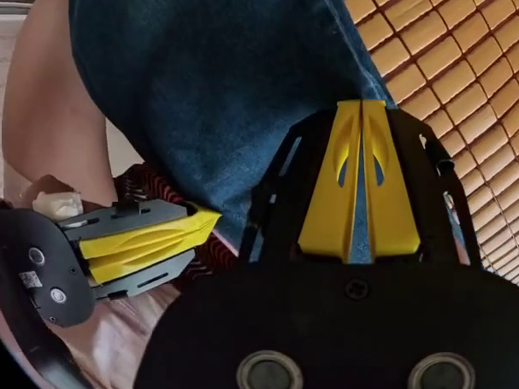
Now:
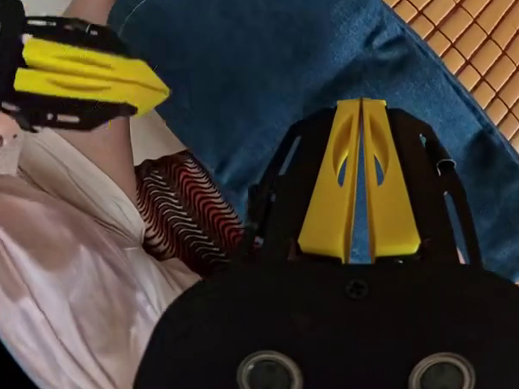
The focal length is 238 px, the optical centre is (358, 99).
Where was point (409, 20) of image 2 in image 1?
[441, 137]
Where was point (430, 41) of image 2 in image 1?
[456, 162]
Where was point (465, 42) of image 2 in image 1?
[491, 164]
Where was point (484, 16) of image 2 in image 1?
out of view
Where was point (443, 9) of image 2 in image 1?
[481, 126]
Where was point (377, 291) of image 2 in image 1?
on the gripper
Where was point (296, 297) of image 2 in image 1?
on the gripper
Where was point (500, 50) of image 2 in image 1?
out of view
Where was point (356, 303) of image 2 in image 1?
on the gripper
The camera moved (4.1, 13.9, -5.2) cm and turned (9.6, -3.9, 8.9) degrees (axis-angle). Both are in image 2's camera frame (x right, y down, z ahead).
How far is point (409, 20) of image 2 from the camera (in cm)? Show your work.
In image 1: (441, 137)
Lens distortion: small
Without the rotation = (441, 137) rotated by (-9.6, 3.9, -8.9) degrees = (472, 165)
Shift in y = 165 - 20 = 145 px
Pixels from centre = 165 - 99 = 66 px
Depth = (focal length × move down - pixels from centre × move ahead) / shift = (238 × 13.9 - 66 × (-5.2)) / 145 = (3308.2 - (-343.2)) / 145 = 3651.4 / 145 = 25.2 cm
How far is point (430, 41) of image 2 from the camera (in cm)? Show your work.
In image 1: (456, 162)
Lens distortion: too large to triangulate
Estimated depth ≈ 24.5 cm
